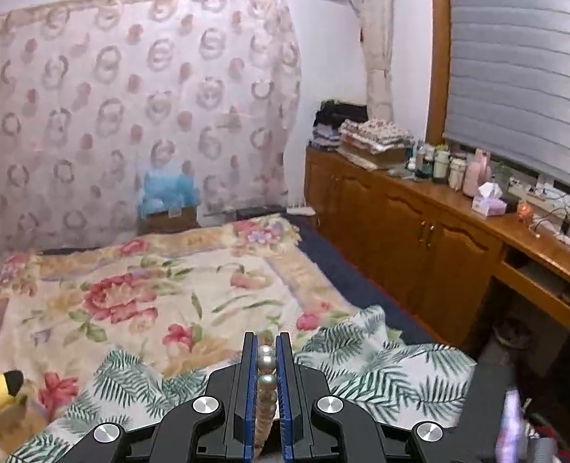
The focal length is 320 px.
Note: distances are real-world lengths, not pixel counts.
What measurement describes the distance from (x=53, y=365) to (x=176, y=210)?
129.3 centimetres

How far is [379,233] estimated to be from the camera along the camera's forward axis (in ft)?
5.69

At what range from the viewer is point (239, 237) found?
1389 mm

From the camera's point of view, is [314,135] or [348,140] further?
[314,135]

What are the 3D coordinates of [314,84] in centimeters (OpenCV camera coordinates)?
(21.9, -104.9, 210.3)

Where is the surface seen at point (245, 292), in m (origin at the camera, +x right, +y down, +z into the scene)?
(-0.130, 0.202, 1.048)

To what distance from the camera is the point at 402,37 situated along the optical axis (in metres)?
1.75

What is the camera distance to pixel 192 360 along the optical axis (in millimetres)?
748

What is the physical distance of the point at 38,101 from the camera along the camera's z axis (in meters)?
1.33

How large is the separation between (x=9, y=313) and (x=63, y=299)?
0.22 metres

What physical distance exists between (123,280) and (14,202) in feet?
3.95

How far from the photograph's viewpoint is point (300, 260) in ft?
4.17

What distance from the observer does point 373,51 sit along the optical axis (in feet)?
6.04

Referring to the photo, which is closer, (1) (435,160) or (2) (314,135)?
(1) (435,160)

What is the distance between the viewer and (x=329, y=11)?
1910 millimetres

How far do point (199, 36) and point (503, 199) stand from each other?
188.5 centimetres

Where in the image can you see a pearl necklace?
(266, 388)

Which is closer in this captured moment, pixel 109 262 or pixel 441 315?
pixel 109 262
